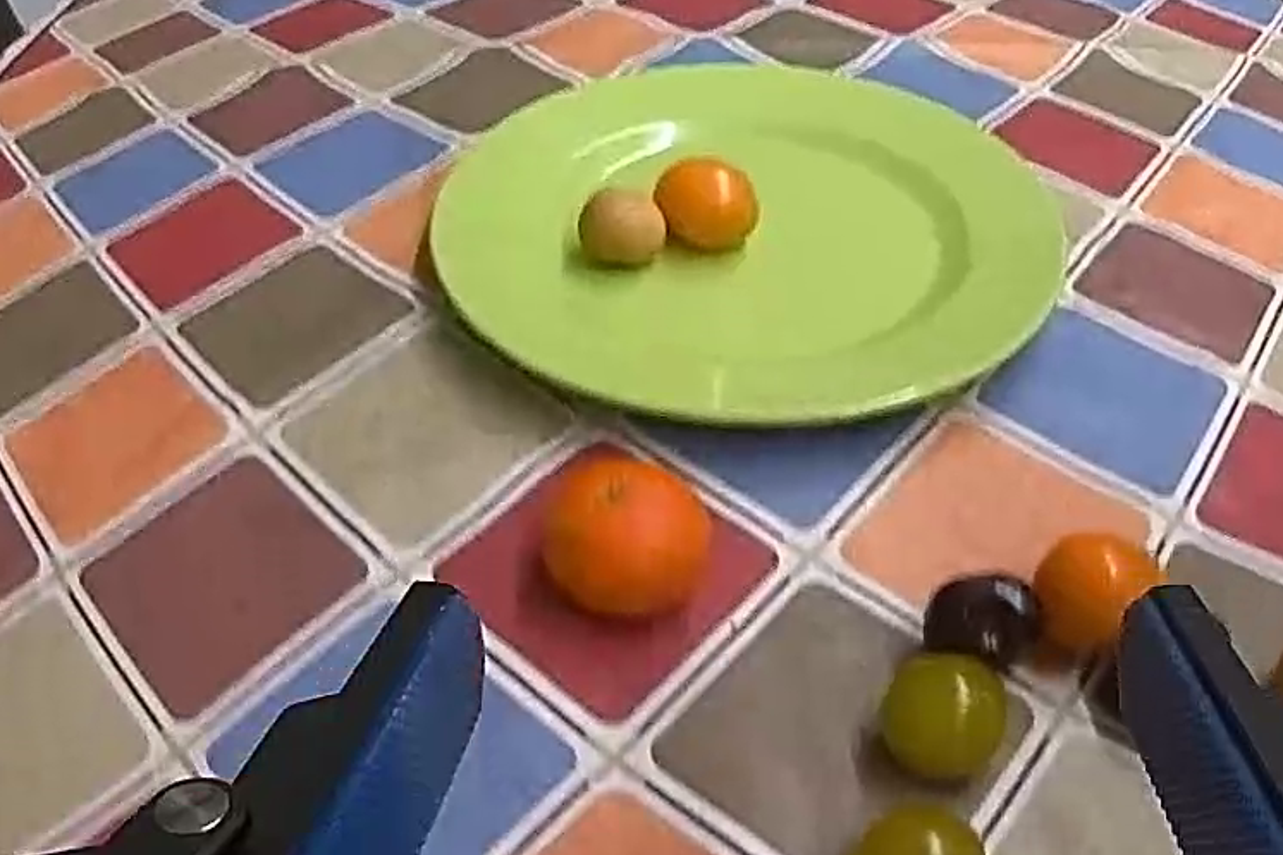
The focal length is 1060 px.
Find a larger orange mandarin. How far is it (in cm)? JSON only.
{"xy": [628, 535], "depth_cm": 23.9}
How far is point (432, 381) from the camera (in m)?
0.315
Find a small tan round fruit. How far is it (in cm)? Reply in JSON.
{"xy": [625, 226], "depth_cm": 34.8}
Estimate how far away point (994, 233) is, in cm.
37.6
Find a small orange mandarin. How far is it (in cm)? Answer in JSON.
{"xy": [705, 205], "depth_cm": 35.7}
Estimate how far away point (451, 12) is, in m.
0.545
